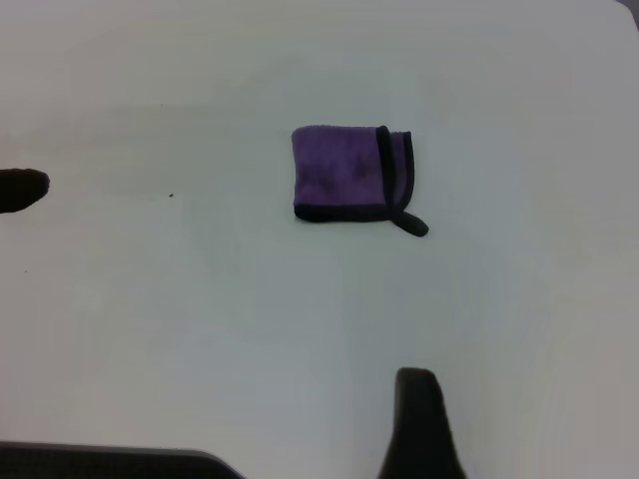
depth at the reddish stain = Not found.
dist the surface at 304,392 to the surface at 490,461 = 5.9 inches.
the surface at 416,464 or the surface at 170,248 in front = The surface at 416,464.
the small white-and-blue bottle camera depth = No small white-and-blue bottle visible.
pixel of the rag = 349,172
